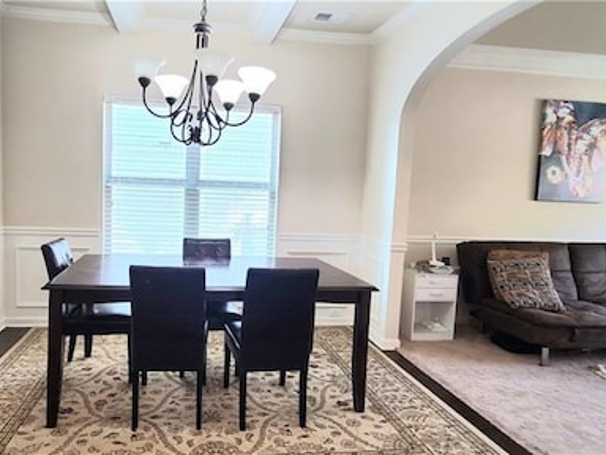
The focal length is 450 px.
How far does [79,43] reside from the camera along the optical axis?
3.57 metres

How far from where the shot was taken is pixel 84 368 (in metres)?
2.84

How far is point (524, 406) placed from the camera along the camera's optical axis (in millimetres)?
2965

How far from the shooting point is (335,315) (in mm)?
4384

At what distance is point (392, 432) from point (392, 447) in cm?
16

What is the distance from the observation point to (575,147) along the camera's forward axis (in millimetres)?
4770

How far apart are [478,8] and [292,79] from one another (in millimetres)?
1680

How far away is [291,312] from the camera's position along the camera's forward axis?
232 cm

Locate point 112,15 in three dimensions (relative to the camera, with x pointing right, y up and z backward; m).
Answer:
(-1.48, 1.65, -3.27)

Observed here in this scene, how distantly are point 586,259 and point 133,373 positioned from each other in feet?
13.9

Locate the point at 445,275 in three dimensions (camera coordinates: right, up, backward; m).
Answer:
(1.19, -0.41, -4.10)

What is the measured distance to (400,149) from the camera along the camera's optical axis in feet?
12.3

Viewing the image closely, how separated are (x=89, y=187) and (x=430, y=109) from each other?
321cm

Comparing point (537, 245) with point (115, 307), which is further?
point (537, 245)

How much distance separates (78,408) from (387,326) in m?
2.49

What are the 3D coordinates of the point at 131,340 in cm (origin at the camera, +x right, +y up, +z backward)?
(-89, -58, -219)

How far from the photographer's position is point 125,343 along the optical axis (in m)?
3.41

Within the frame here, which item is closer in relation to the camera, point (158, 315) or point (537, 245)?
point (158, 315)

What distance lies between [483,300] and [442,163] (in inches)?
51.4

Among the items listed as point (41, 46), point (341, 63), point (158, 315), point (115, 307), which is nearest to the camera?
point (158, 315)

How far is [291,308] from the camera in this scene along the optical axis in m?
2.31

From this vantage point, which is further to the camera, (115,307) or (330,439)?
(115,307)

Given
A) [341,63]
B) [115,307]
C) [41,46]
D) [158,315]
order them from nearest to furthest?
[158,315] → [115,307] → [41,46] → [341,63]
